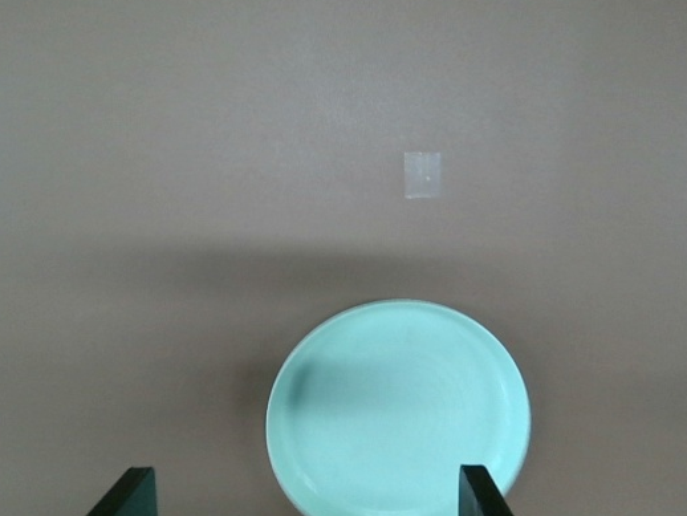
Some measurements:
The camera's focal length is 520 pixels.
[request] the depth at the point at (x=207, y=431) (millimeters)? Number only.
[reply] 359
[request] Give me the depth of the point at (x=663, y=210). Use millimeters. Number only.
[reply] 351
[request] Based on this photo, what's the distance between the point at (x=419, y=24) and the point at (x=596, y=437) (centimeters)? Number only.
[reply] 31.4
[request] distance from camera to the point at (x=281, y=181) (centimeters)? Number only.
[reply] 33.9
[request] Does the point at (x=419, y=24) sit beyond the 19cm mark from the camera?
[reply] yes
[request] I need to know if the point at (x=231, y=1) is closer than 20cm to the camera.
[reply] no
